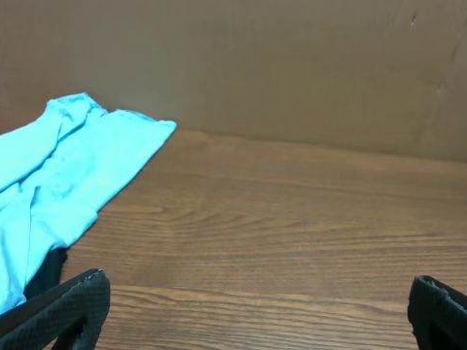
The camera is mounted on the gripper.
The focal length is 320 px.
The cloth @ <39, 175> is located 398 millimetres from the end effector's fingertips.
